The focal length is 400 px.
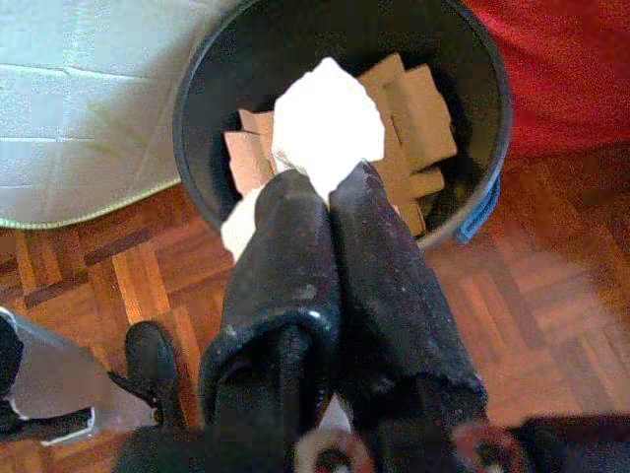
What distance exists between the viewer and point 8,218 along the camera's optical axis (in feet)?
1.849

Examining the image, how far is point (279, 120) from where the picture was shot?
0.092m

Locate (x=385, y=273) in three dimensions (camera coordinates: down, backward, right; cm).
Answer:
(0.6, -5.8, 1.0)

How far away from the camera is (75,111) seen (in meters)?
0.440

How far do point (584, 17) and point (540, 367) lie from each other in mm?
434

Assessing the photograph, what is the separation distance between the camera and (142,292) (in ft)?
2.112

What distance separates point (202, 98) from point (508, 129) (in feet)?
0.933

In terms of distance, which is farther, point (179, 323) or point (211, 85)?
point (179, 323)

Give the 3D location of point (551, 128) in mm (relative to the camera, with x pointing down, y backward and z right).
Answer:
(-139, -541, 322)

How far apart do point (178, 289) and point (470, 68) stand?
1.678 ft

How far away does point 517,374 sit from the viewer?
556 mm

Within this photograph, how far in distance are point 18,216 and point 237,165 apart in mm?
364

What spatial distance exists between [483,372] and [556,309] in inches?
5.39

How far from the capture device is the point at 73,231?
2.242ft

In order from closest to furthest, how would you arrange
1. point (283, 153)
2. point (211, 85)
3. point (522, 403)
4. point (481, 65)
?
point (283, 153) → point (481, 65) → point (211, 85) → point (522, 403)

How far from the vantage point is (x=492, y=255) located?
0.588 metres

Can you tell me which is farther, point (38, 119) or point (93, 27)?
point (38, 119)

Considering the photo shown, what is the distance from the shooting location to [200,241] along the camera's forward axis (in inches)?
25.43

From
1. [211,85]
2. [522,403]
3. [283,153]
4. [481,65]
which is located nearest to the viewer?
[283,153]

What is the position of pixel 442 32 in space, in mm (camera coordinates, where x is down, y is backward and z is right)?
(-189, -379, 121)

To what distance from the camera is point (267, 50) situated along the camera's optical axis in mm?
442

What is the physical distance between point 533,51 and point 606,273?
0.348 m
